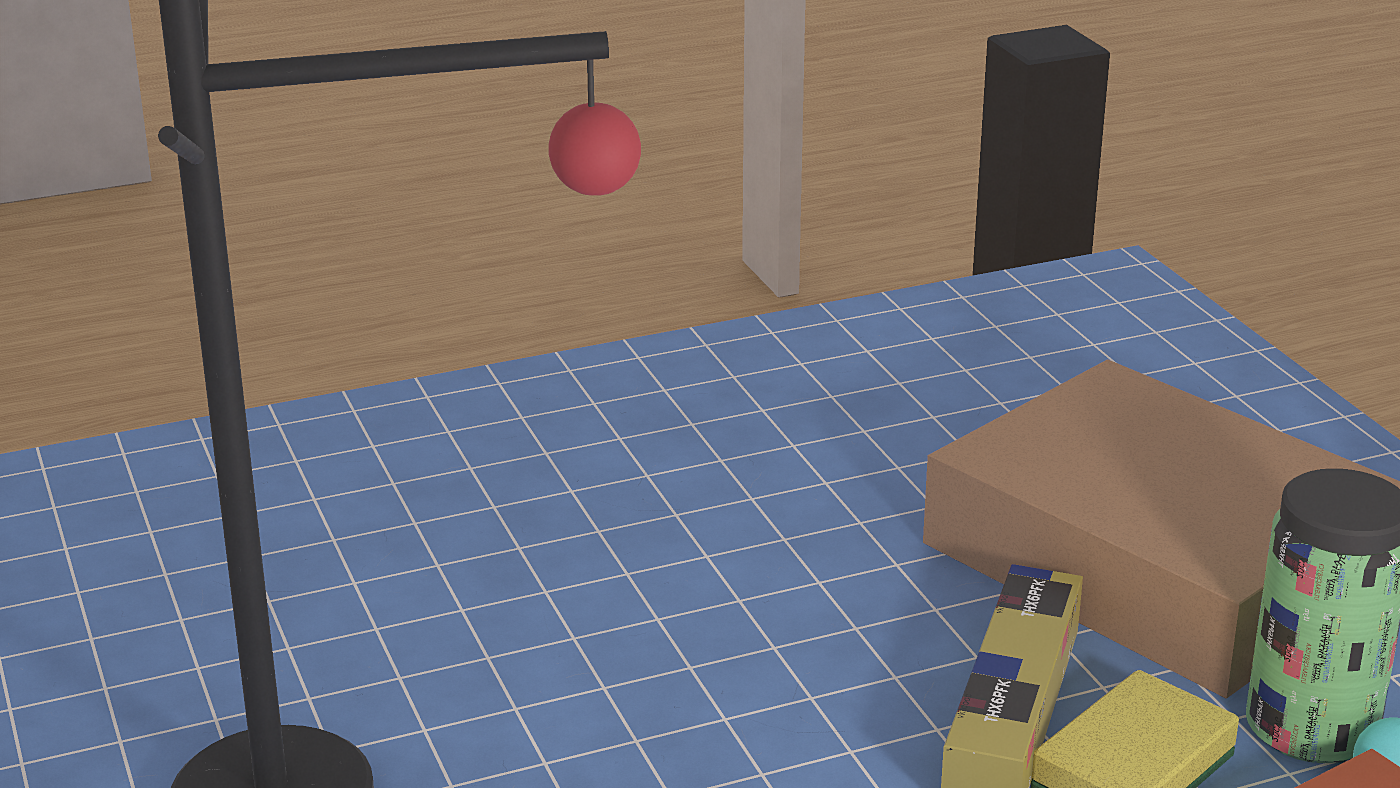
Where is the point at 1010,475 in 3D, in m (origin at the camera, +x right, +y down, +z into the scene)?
(0.187, 0.049, 1.361)

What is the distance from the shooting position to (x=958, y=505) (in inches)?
54.30

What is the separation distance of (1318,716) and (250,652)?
1.839 feet

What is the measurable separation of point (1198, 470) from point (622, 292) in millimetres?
2222

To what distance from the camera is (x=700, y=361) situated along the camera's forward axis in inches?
64.12

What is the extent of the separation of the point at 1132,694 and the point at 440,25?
359.3 centimetres

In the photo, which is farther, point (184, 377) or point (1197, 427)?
point (184, 377)

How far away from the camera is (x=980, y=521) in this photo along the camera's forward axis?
1.37 metres

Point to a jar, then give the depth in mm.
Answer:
(1327, 615), 1171 mm

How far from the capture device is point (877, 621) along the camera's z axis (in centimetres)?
134.0

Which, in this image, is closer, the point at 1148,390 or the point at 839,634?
the point at 839,634

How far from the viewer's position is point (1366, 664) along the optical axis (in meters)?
1.19

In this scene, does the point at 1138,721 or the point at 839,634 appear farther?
the point at 839,634

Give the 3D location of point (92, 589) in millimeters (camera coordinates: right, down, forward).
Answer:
(-369, 119, 1372)

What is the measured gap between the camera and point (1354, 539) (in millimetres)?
1149

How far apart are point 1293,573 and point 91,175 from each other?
305.3 cm

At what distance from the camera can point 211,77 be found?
99.3 centimetres

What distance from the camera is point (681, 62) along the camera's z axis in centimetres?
443.1
